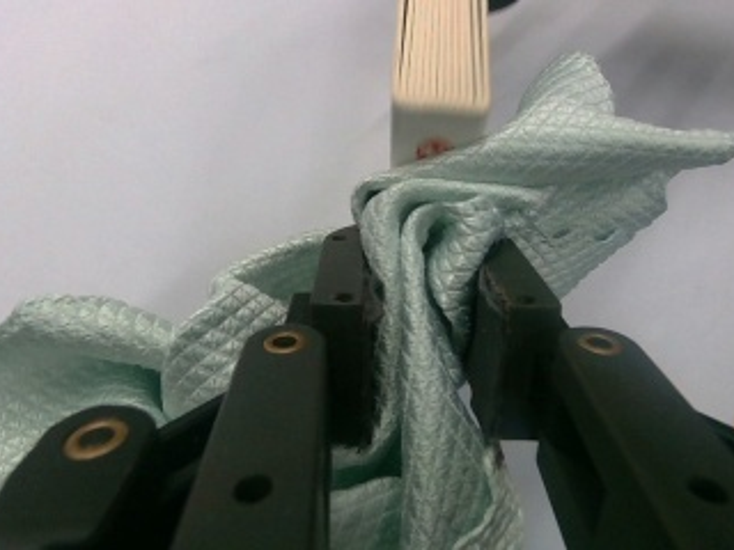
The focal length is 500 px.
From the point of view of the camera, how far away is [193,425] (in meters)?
0.073

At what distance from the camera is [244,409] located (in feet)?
0.211

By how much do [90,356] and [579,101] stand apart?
5.13 inches

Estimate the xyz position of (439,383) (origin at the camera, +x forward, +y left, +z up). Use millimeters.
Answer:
(93, -14, -20)

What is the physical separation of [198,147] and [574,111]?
0.197m

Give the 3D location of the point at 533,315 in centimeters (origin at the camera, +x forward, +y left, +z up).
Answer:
(8.0, -2.7, -0.6)

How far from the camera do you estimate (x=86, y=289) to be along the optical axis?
219mm

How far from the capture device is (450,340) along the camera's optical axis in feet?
0.327

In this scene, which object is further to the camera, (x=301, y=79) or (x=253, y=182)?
(x=301, y=79)

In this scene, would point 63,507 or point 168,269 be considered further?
point 168,269

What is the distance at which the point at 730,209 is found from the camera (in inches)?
8.74

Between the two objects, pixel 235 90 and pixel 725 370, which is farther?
pixel 235 90

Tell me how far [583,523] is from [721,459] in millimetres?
21

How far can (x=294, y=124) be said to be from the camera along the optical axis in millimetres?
261

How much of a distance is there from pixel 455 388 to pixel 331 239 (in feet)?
0.144

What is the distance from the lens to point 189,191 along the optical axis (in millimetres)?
243

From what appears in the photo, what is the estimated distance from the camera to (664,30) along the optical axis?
28.6cm

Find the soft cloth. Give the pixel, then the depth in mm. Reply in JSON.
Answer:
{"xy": [436, 285], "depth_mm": 102}
